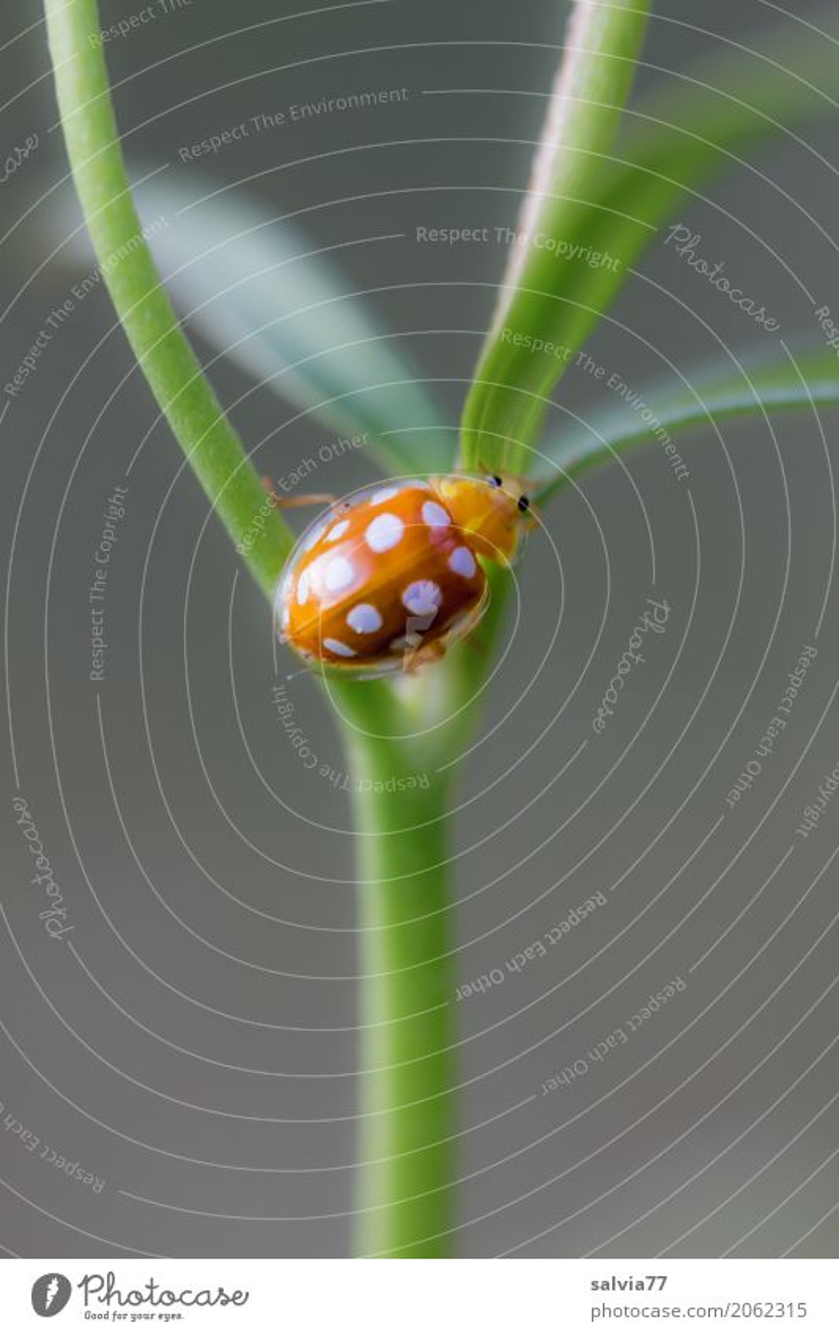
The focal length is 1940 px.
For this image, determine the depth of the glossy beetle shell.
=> 4.3 cm
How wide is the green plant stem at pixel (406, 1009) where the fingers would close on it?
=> 0.2 cm
